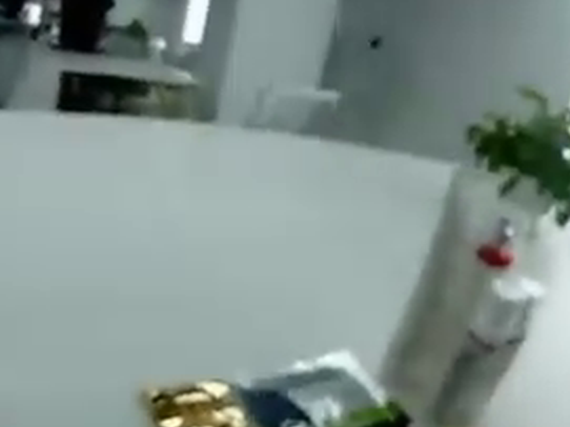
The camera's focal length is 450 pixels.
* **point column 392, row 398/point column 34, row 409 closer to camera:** point column 34, row 409
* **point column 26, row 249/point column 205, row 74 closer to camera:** point column 26, row 249
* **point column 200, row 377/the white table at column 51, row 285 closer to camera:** point column 200, row 377
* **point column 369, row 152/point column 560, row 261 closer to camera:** point column 560, row 261
